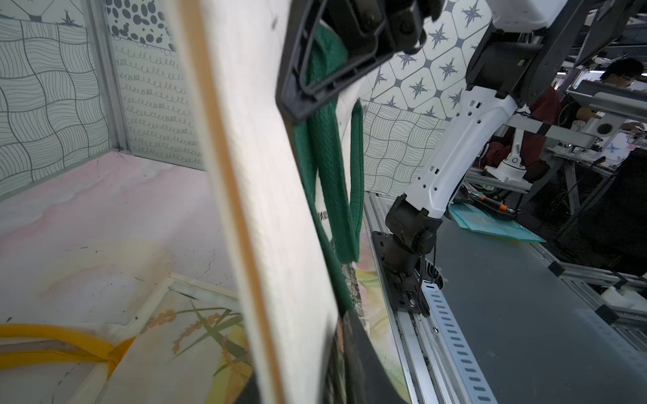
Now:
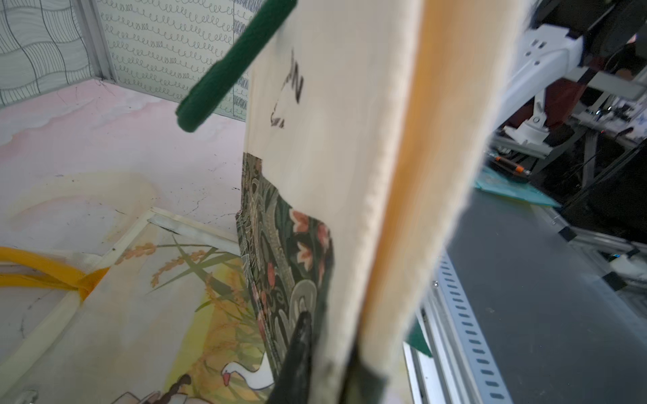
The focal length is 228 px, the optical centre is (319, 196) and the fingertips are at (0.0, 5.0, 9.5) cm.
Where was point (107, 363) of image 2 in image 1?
out of view
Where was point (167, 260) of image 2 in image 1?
[186, 325]
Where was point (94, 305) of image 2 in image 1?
[122, 376]
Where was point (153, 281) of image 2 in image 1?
[174, 348]
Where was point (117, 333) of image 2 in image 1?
[144, 402]
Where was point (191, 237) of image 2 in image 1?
[207, 300]
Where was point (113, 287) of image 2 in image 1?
[139, 357]
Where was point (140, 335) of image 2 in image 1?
[165, 402]
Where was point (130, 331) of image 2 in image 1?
[155, 399]
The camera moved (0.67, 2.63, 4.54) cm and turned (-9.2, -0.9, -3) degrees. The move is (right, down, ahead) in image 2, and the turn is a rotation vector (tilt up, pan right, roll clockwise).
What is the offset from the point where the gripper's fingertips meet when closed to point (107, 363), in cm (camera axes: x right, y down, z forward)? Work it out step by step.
Same point in image 1: out of view, so can't triangulate
Depth ≈ 19.6 cm
Right of the camera ≈ -18.2 cm
Down from the camera ≈ 13.6 cm
Offset = (right, down, depth) − fingertips = (-18.2, 13.6, 19.6) − (0.0, 5.0, 9.5) = (-18.2, 8.6, 10.1) cm
Between the fingers? no
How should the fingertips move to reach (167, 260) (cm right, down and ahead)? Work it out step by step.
Same point in image 1: (186, 325)
Lens distortion: small
Corrected for the turn = (186, 325) rotated by (9.2, 0.9, 3) degrees = (195, 273)
Parallax in x = 195 − 167 = 28 px
Pixels from centre = 195 − 319 = -124 px
Depth = (focal length × move right − pixels from centre × move ahead) / parallax = (228 × 0.67 − (-124) × 4.54) / 28 = (152.76 − (-562.96)) / 28 = 715.72 / 28 = 25.6 cm
Right of the camera ≈ -17.1 cm
Down from the camera ≈ 6.8 cm
Offset = (right, down, depth) − fingertips = (-17.1, 6.8, 25.6) − (0.0, 5.0, 9.5) = (-17.1, 1.8, 16.1) cm
Between the fingers? no
